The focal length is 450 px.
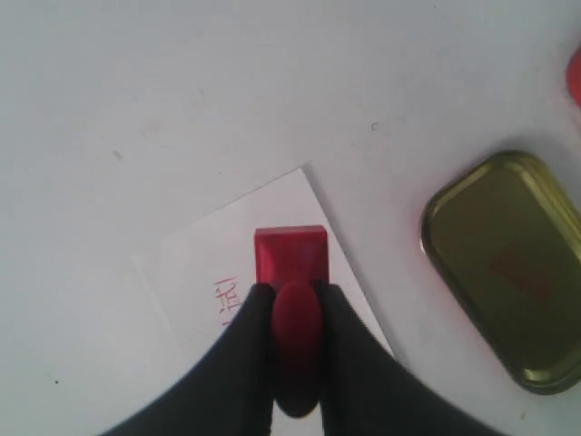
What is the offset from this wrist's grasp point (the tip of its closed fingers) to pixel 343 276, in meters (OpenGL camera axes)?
(0.030, -0.013, -0.137)

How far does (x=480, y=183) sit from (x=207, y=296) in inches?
6.68

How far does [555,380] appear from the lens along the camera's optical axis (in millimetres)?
260

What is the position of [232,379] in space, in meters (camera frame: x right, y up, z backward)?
(-0.009, -0.030, -0.074)

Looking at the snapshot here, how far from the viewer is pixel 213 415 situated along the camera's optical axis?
6.3 cm

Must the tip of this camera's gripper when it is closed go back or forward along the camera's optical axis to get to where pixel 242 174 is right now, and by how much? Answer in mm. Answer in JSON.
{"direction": "forward", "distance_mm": 135}

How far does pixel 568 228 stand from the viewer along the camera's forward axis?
262 mm

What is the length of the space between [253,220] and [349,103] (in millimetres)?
87

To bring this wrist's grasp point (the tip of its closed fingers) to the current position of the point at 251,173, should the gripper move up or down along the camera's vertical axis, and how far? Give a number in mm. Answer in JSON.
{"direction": "up", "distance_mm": 46}

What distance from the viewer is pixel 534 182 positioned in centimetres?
26.1

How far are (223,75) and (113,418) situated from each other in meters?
0.20

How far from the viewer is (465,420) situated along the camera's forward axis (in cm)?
6.3

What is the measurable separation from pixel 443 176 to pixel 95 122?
200 mm

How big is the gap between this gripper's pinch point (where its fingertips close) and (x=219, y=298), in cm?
14.1

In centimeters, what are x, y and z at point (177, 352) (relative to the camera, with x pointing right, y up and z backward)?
(-6.2, -8.6, -25.0)

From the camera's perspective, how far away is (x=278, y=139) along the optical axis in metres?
0.26

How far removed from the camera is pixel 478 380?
0.26 m

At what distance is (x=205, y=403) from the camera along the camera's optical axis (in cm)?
6.7

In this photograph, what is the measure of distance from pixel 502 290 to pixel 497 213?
44 mm

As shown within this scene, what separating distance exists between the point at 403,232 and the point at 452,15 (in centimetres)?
12.8

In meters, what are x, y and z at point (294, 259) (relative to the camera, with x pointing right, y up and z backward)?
(0.001, -0.016, -0.115)

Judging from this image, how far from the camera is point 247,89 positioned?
0.26 metres
